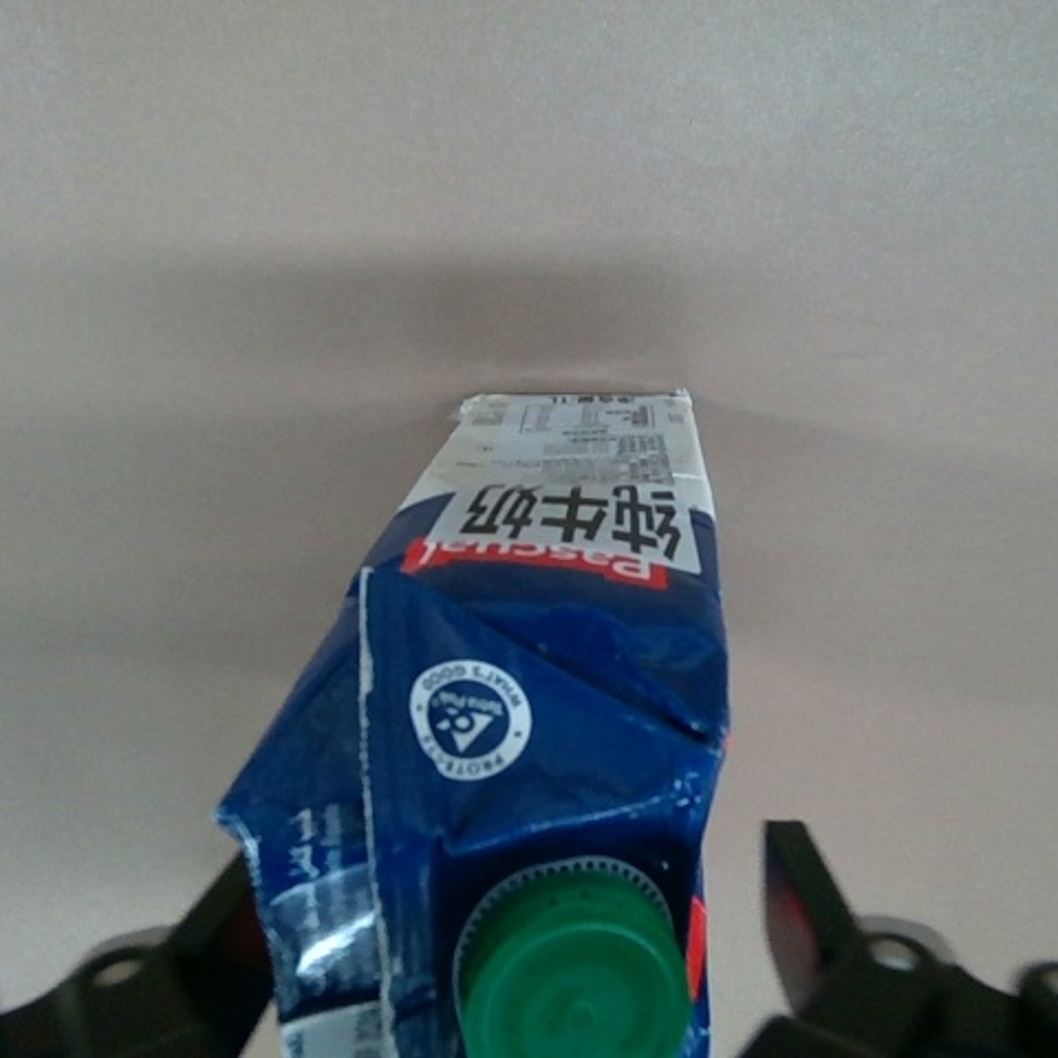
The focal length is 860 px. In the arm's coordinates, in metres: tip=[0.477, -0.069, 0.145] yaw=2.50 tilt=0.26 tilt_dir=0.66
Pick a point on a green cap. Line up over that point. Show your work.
Green cap: at (571, 970)
Spot straight below the gripper: (582, 552)
Offset right in the image ~ 0.012 m
Offset up in the image ~ 0.028 m (as if seen from straight overhead; perspective puts the point's pixel below the landing spot)
Image right, in the arm's axes = (cos(yaw), sin(yaw)) = (cos(2.50), sin(2.50)) = (-0.801, 0.598)
Image up, in the arm's axes = (-sin(yaw), cos(yaw)) = (-0.598, -0.801)
Move = offset right * image right + offset up * image up = 0.012 * (-0.801, 0.598) + 0.028 * (-0.598, -0.801) = (-0.026, -0.015) m
Goal = tip + move = (0.477, -0.069) + (-0.026, -0.015) = (0.451, -0.084) m
Length of the move = sqrt((-0.026)**2 + (-0.015)**2) = 0.030 m
Lined up already (within 0.02 m)? 0.030 >= 0.02, so no
